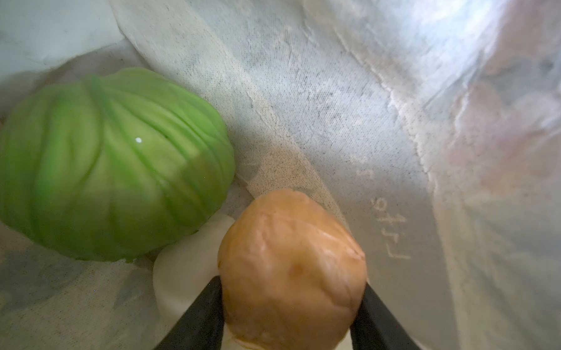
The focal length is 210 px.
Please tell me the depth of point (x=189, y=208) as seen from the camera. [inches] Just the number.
3.7

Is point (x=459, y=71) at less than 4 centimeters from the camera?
No.

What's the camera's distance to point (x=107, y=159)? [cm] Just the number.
7.3

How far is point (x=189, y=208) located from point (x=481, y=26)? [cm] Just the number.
11.6

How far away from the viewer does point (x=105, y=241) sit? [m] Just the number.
0.083

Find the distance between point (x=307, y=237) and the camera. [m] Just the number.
0.072

